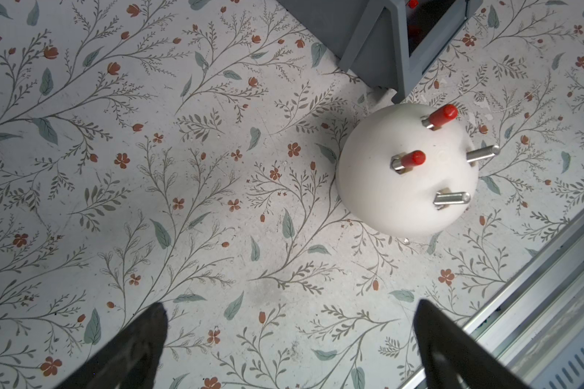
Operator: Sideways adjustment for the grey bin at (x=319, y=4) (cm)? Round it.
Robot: Right 4 centimeters.
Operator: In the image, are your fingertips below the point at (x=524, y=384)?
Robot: No.
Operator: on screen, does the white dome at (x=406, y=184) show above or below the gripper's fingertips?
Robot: Above.
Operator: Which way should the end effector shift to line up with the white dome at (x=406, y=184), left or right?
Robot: Right.
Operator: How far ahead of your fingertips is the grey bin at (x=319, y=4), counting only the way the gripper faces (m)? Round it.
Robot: Around 0.25 meters.
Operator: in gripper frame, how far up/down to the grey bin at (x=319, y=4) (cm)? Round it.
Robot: Up 12 centimeters.
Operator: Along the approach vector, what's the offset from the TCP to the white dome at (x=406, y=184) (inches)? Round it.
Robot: Around 4 inches.
